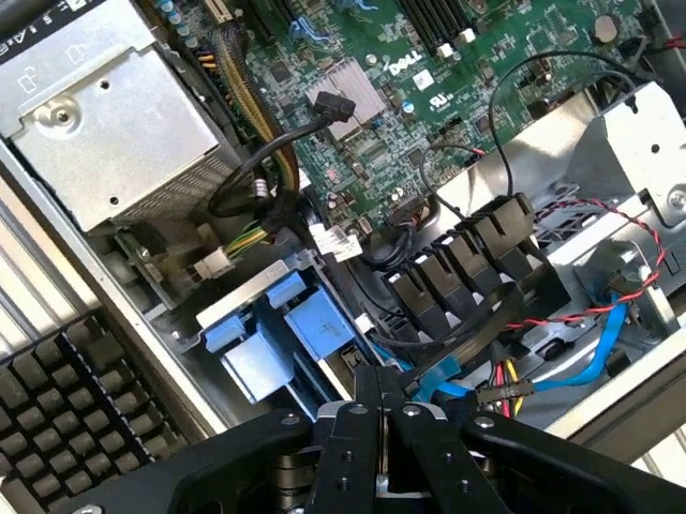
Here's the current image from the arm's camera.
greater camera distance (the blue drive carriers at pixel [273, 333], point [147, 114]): The blue drive carriers at pixel [273, 333]
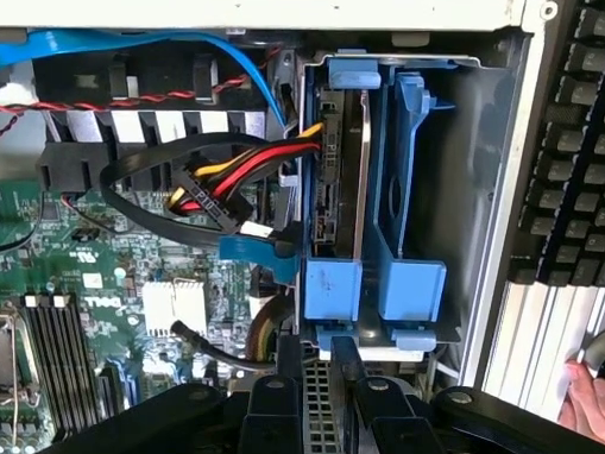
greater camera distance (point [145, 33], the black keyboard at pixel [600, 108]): The black keyboard at pixel [600, 108]
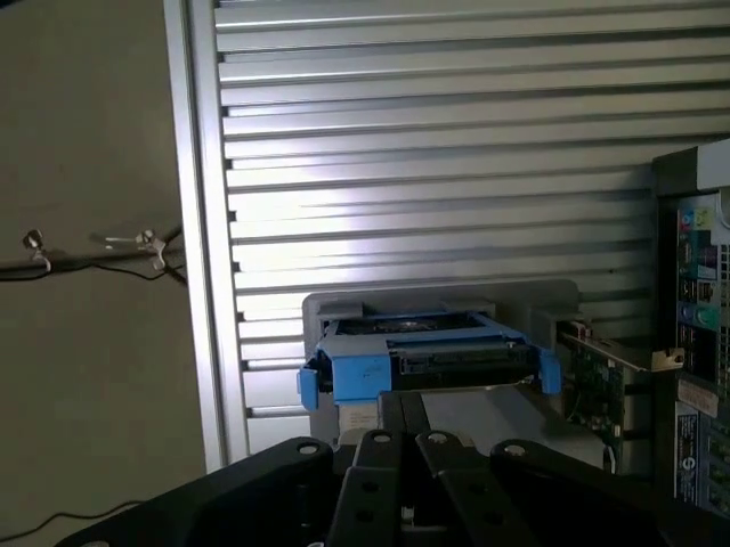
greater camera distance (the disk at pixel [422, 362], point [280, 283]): Point [280, 283]
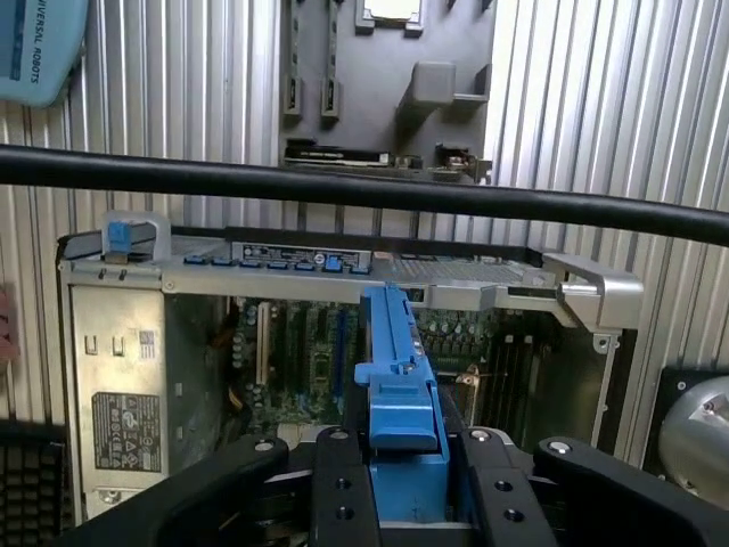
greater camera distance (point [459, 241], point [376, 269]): Point [459, 241]
